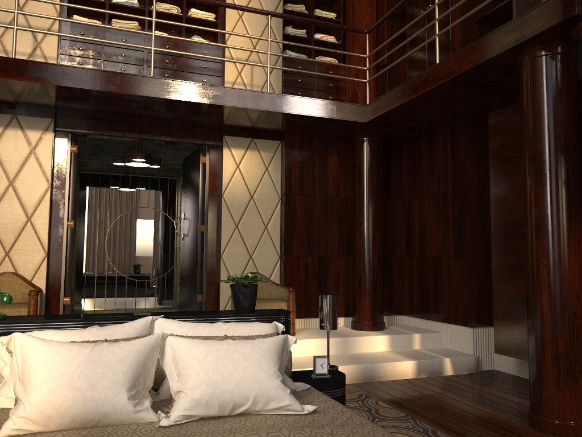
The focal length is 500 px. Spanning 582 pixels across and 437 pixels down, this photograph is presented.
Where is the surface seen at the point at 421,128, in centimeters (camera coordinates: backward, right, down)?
(-480, 124, -86)

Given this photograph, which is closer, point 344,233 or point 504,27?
point 504,27

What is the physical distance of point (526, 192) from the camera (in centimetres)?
298

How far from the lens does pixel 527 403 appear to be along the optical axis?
11.1 feet

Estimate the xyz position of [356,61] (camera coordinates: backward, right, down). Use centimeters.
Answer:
(-555, 72, -173)

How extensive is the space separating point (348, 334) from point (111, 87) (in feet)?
9.42

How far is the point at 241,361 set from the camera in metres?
1.81

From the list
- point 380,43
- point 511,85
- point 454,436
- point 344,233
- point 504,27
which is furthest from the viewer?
point 380,43

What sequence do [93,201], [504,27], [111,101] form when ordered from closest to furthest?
[504,27] → [111,101] → [93,201]

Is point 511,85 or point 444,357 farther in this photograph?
point 444,357

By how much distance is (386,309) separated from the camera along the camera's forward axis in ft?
17.3

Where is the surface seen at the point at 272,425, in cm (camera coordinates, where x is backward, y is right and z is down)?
(-169, -6, 69)

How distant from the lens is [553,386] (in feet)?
9.07

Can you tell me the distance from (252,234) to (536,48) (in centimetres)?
291

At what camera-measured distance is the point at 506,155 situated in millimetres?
3637

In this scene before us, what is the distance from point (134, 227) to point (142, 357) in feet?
16.0

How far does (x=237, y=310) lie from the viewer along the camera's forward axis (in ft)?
8.71

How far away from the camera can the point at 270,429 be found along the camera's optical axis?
5.22 feet

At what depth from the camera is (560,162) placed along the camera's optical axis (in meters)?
2.84

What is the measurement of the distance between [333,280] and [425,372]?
1342 mm

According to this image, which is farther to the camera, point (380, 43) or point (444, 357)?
point (380, 43)

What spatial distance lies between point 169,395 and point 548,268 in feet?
7.01

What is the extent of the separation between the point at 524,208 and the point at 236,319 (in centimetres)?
182
